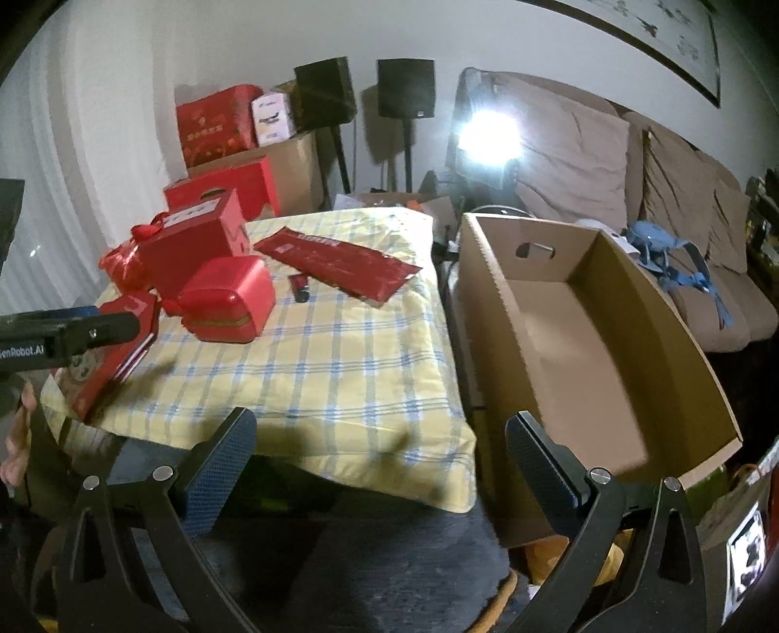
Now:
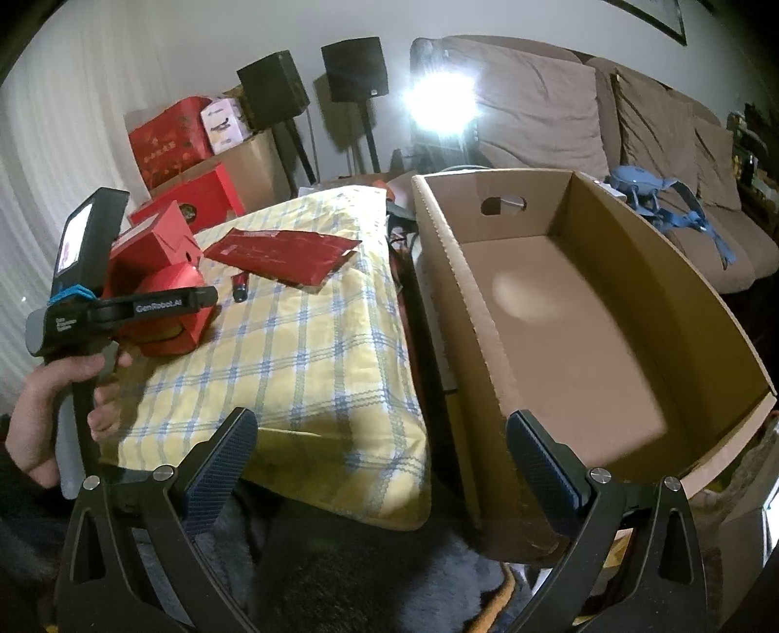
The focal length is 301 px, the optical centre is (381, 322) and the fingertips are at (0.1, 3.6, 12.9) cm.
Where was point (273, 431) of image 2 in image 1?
[352, 424]
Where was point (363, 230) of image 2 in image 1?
[418, 256]
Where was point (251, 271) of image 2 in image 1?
[312, 275]
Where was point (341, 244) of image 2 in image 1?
[405, 268]
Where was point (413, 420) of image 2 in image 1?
[466, 425]
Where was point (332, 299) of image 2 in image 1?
[394, 315]
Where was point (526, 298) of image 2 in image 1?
[546, 335]
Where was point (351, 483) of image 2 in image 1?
[415, 472]
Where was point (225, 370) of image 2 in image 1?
[292, 365]
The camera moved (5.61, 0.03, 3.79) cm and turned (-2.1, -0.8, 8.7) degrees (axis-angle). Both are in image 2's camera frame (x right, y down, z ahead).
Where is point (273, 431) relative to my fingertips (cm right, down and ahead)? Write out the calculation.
In image 1: (352, 424)
Lens distortion: too large to triangulate
Depth by eye: about 16.3 cm
Right of the camera: about -6.5 cm
Down from the camera: about 6.5 cm
Offset = (right, down, depth) - fingertips = (-6.5, 6.5, 16.3) - (0.1, 3.6, 12.9) = (-6.6, 2.9, 3.4) cm
If I closed now, would that point be between the fingertips? no
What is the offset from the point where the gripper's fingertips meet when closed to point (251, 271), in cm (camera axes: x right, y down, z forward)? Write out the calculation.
In image 1: (312, 275)
Lens distortion: too large to triangulate
Depth by eye: about 30.8 cm
Right of the camera: about -14.4 cm
Down from the camera: about -5.7 cm
Offset = (right, down, depth) - fingertips = (-14.4, -5.7, 30.8) - (0.1, 3.6, 12.9) = (-14.5, -9.3, 17.9) cm
If I closed now, would that point be between the fingertips? no
